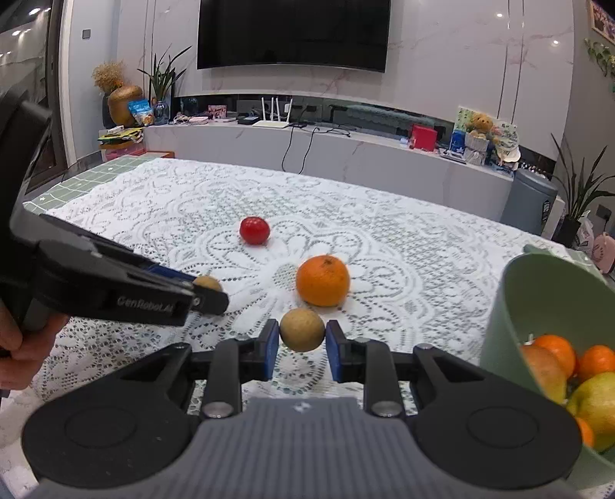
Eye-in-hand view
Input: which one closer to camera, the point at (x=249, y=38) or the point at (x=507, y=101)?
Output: the point at (x=507, y=101)
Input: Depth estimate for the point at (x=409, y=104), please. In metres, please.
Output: 1.41 m
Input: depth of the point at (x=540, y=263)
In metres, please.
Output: 0.18 m
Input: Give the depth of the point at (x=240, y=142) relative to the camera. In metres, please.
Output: 1.58 m
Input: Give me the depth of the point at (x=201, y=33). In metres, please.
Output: 1.39 m
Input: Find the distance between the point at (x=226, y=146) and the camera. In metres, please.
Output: 1.62 m
